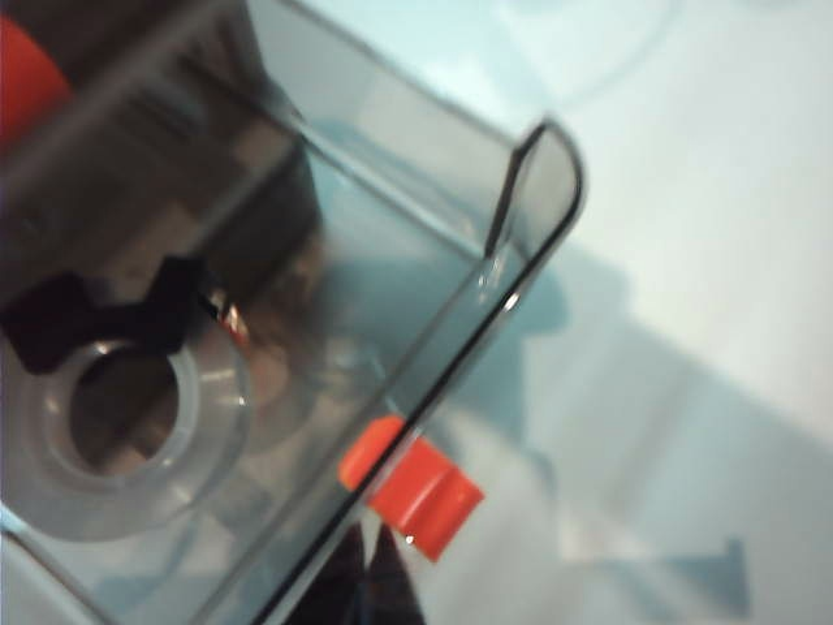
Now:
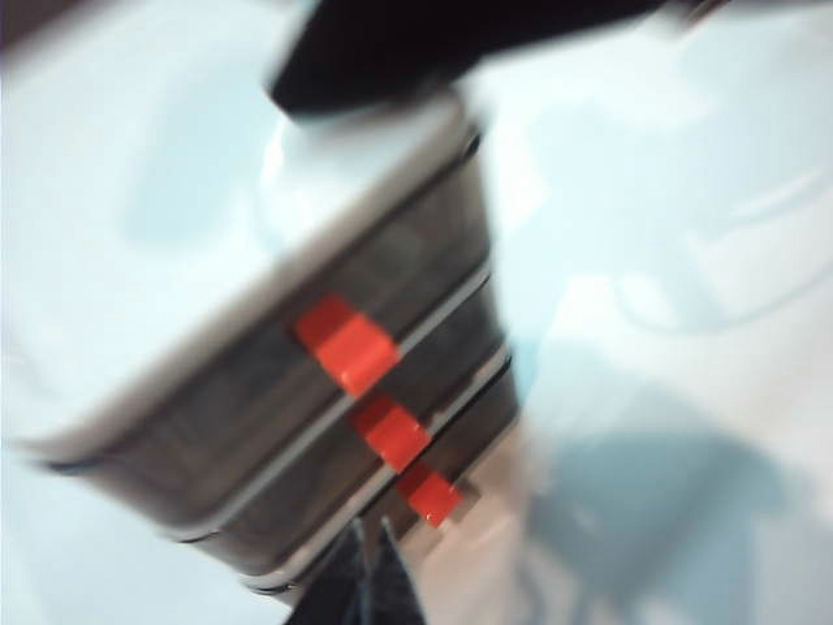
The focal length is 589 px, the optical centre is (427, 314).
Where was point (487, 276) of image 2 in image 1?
out of view
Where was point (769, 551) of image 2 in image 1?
[584, 370]
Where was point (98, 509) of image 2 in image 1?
out of view
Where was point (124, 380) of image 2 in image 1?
out of view
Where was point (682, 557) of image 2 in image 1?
[495, 383]
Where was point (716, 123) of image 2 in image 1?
out of view
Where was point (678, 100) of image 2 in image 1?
out of view
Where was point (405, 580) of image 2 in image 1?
on the gripper
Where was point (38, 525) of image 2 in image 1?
out of view
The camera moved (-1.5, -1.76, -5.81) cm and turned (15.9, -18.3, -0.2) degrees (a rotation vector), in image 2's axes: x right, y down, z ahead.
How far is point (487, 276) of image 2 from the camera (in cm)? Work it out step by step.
Match in image 1: out of view, so can't triangulate
Depth by eye ~ 19.2 cm
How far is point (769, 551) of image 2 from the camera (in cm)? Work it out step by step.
Match in image 1: (584, 370)
Lens distortion: small
Without the rotation = (584, 370) rotated by (-15.9, 18.3, 0.2) degrees = (836, 571)
Shift in x = 836 - 769 = 67 px
Pixels from centre = 836 - 427 = 409 px
Depth = (focal length * move right - pixels from centre * move ahead) / shift = (589 * (-1.5) - 409 * (-5.81)) / 67 = (-883.5 - (-2376.29)) / 67 = 1492.79 / 67 = 22.3 cm
